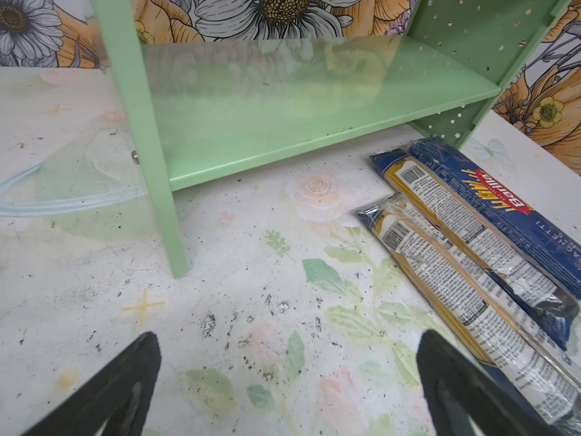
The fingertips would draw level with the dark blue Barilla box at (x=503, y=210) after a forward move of 0.25 m.
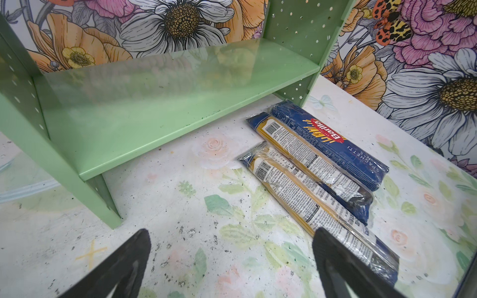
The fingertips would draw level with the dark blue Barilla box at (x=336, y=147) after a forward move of 0.26 m.
